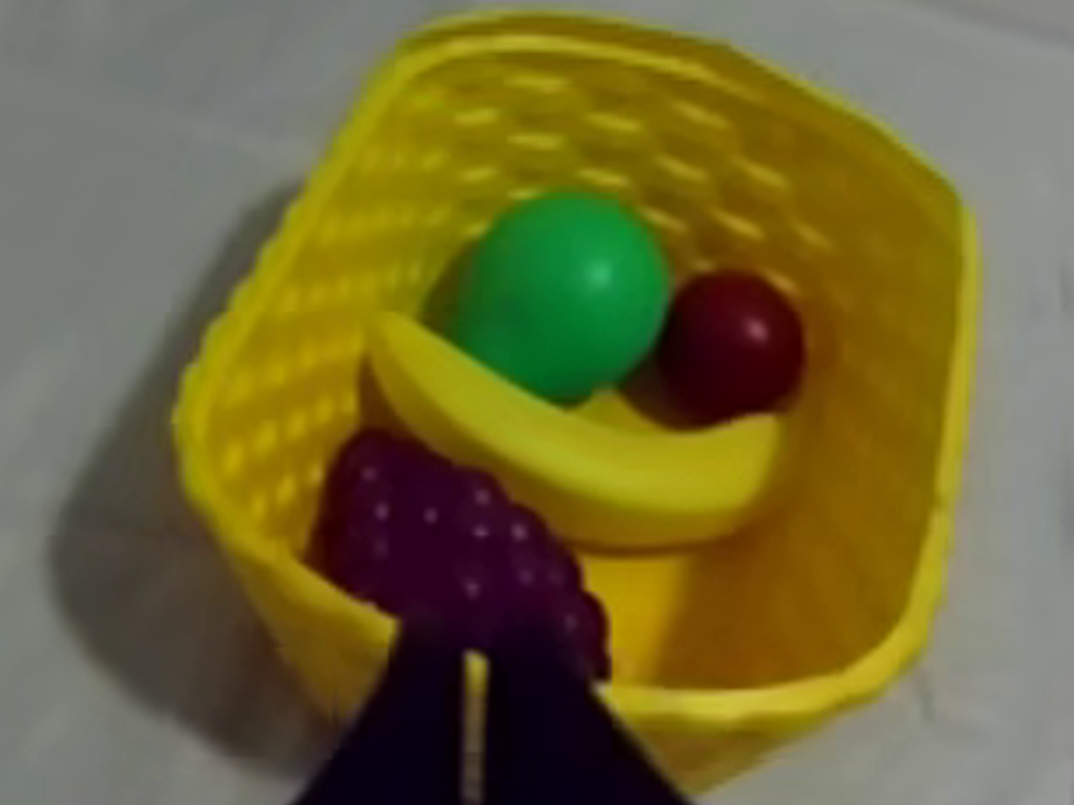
To centre the small red fruit located at (732, 327) in the photo, should the camera be panned left or right? Right.
If you index the photo as a matrix with rows counted from the top, does the small red fruit located at (732, 327) sit in a later row than the banana? No.
Measuring in pixels up from the bottom edge of the photo, is the small red fruit located at (732, 327) at a greater height than the banana? Yes.
